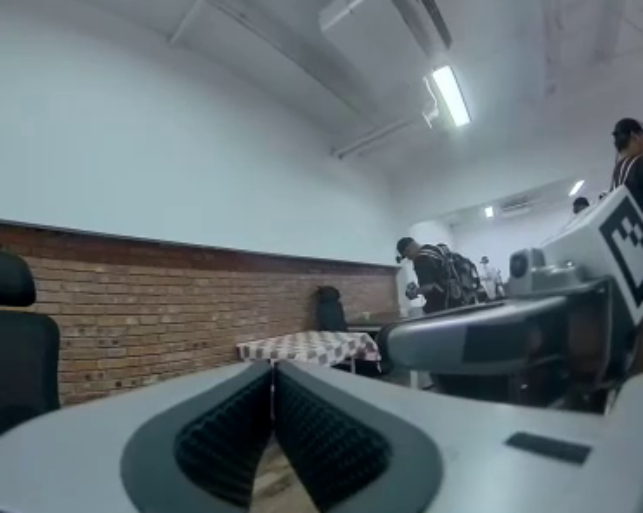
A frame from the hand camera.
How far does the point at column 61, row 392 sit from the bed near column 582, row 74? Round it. bed not visible
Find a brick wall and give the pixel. column 148, row 311
